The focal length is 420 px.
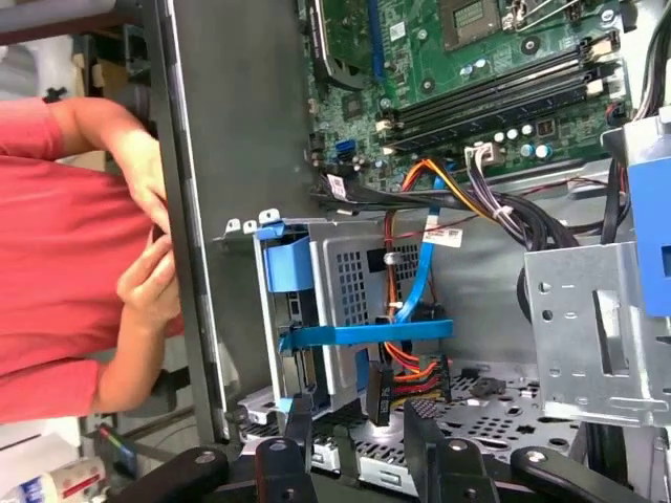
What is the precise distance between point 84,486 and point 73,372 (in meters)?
0.551

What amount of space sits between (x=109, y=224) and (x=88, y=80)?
161.1 cm

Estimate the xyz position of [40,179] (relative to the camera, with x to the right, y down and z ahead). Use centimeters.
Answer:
(-47.4, -12.4, 66.6)

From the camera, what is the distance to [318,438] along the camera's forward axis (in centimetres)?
22.4

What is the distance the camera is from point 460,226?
331 millimetres

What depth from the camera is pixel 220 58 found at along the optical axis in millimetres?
305

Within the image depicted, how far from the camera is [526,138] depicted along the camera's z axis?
0.276 meters

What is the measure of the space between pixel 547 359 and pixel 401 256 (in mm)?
156

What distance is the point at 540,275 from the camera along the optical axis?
0.486 ft

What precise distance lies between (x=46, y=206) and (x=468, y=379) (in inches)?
26.80

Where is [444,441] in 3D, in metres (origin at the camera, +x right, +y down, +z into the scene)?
(0.030, 0.051, 0.114)

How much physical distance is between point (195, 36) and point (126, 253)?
1.824 feet

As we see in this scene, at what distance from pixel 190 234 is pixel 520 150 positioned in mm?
227

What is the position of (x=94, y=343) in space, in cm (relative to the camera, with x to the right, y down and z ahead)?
(-41.5, 15.2, 71.8)

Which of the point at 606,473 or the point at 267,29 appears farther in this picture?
the point at 267,29

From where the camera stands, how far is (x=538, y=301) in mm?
149

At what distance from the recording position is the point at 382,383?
0.174 meters

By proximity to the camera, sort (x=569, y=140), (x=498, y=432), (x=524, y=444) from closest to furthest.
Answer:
(x=524, y=444)
(x=498, y=432)
(x=569, y=140)

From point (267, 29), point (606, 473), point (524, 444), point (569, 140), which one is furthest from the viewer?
point (267, 29)

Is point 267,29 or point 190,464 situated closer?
point 190,464

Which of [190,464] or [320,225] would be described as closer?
[190,464]

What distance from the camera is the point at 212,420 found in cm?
27.0

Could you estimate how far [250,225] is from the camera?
0.834ft
